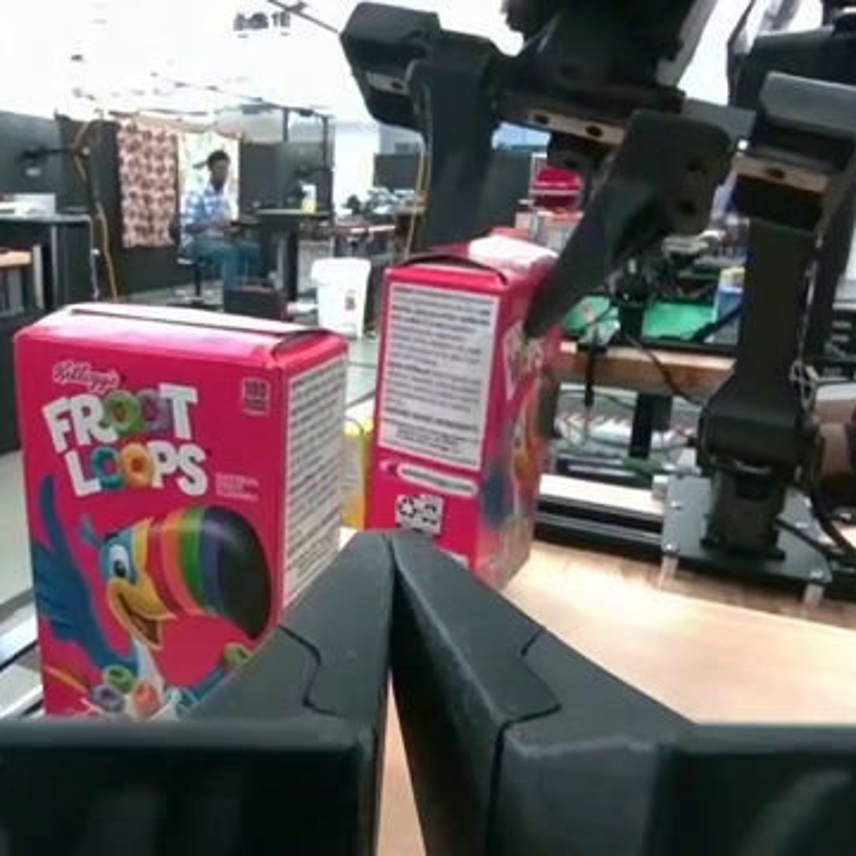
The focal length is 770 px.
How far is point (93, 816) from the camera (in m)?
0.04
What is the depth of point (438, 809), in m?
0.08
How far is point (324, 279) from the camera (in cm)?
504.7
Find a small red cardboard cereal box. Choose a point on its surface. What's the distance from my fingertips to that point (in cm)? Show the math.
Where the fingertips would meet: at (396, 570), depth ≈ 11.0 cm
Small red cardboard cereal box: at (179, 400), depth ≈ 17.9 cm
Ahead = object depth − fingertip depth = 17.9 − 11.0 = 6.9 cm
Right of the fingertips ≈ -4.4 cm
Down from the fingertips ≈ -2.7 cm
Straight-line distance = √(ahead² + right² + down²) = √(6.9² + (-4.4)² + (-2.7)²) = 8.6 cm
